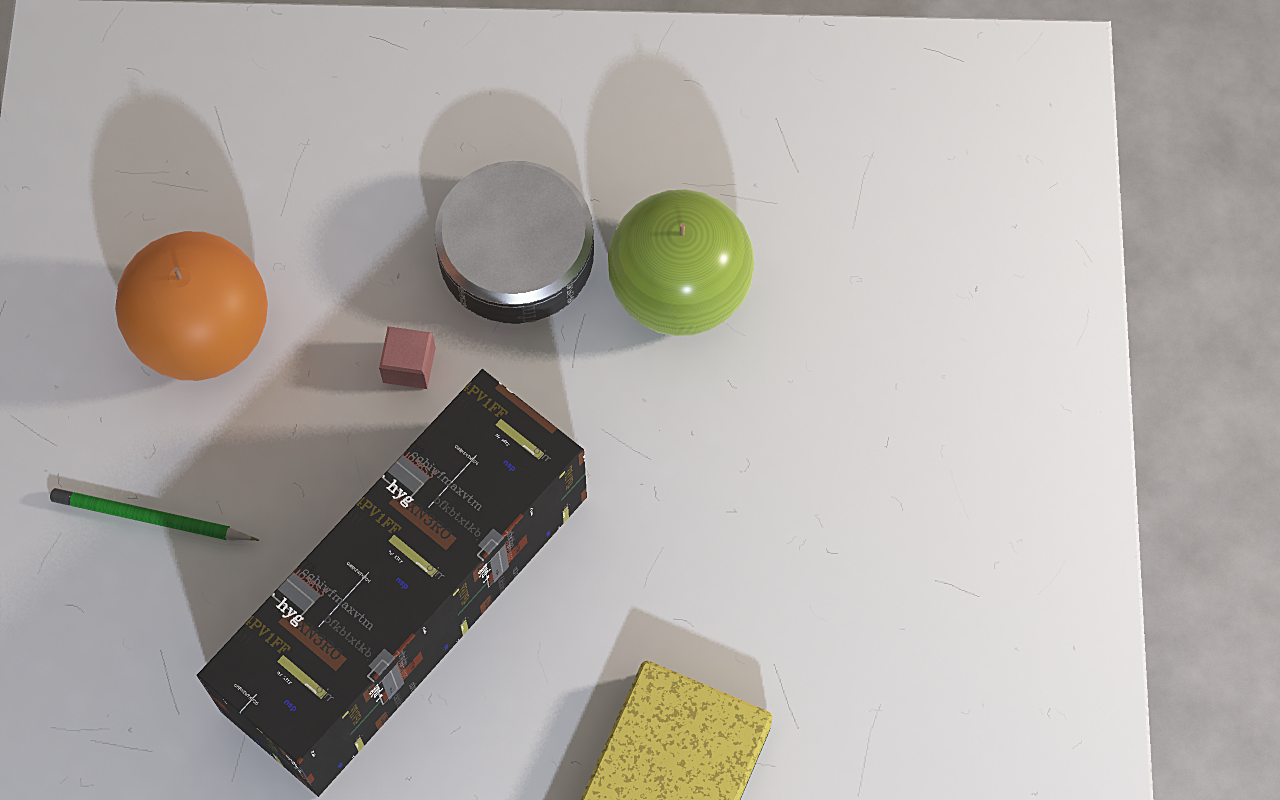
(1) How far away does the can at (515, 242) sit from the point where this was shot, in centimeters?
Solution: 128 centimeters
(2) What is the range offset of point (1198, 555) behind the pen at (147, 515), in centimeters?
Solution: 78 centimeters
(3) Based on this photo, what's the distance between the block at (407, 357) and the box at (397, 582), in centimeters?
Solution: 15 centimeters
